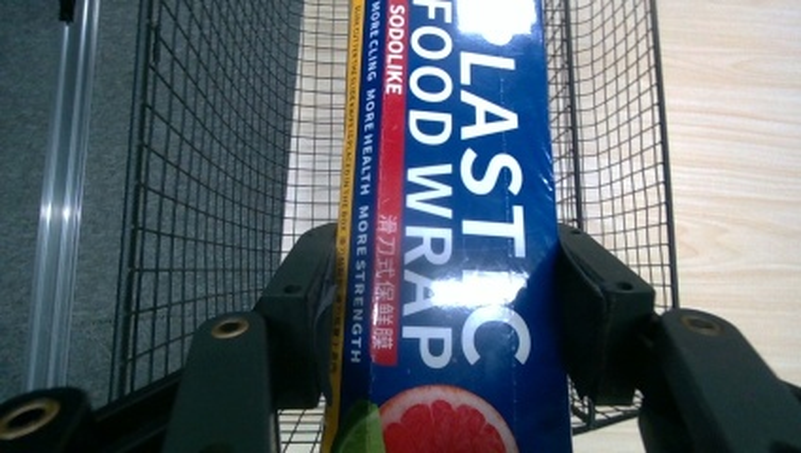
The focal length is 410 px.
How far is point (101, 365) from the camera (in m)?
0.945
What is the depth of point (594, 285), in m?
0.075
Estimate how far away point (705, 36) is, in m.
0.392
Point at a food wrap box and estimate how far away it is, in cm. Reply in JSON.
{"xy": [448, 380], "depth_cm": 7.8}
